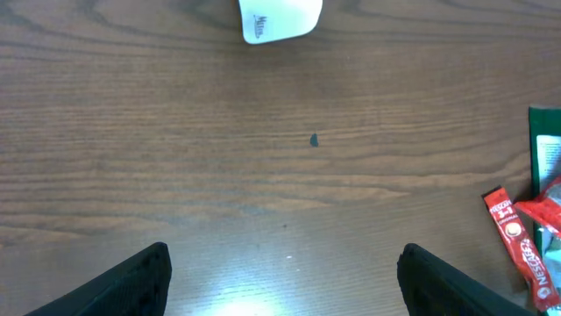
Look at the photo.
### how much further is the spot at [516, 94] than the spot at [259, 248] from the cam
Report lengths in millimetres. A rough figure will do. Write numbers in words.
sixty-four millimetres

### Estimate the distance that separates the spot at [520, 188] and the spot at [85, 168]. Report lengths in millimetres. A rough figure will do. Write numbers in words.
five hundred thirty-five millimetres

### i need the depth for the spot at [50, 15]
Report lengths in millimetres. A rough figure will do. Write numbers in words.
three hundred nine millimetres

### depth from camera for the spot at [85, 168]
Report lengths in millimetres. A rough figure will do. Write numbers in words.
three hundred three millimetres

